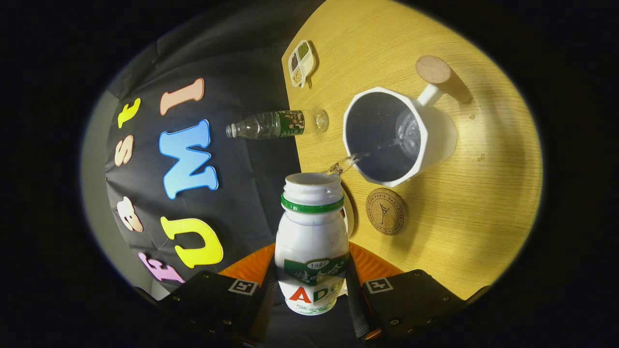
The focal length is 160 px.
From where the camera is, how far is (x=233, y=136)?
26.3 centimetres

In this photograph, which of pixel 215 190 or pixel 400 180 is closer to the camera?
pixel 400 180

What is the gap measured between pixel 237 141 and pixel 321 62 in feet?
1.589

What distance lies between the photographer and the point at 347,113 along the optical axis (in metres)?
0.111

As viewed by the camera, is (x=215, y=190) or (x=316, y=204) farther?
(x=215, y=190)

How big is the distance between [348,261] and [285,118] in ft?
0.924

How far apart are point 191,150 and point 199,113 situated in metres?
0.208

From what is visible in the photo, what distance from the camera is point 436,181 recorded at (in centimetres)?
13.5

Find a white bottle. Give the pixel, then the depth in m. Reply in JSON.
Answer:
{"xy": [311, 241], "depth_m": 0.092}

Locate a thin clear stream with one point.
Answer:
[345,164]

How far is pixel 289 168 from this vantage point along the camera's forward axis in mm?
650

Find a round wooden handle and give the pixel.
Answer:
(442, 77)

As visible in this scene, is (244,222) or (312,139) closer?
(312,139)

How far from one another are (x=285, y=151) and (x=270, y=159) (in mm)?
75

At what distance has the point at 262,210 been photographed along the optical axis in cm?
61.6

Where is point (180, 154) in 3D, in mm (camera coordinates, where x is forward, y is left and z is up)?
(512, 596, 132)

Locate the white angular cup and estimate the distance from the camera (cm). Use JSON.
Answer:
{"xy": [434, 140], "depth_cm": 6.9}

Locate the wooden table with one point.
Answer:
(484,202)

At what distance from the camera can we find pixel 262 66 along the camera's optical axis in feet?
1.967

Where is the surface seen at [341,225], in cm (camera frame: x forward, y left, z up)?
(10.4, -1.9, -3.6)

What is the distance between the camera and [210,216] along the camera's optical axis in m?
0.551

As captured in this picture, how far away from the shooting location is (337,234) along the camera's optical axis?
3.90 inches

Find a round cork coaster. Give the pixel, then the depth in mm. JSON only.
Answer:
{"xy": [385, 211], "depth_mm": 219}
